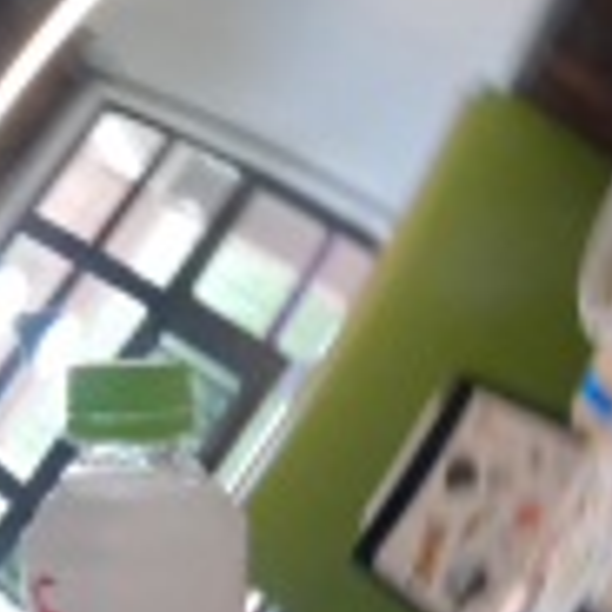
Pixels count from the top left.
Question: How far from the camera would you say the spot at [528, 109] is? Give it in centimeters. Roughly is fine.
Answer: 148 centimeters

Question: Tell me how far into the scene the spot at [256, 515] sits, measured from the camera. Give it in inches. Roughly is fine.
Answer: 44 inches

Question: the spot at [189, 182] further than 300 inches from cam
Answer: no

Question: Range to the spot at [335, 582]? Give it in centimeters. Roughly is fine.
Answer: 108 centimeters

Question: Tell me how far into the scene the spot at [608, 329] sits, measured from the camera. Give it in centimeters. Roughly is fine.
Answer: 51 centimeters

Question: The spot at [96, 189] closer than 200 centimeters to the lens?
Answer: no

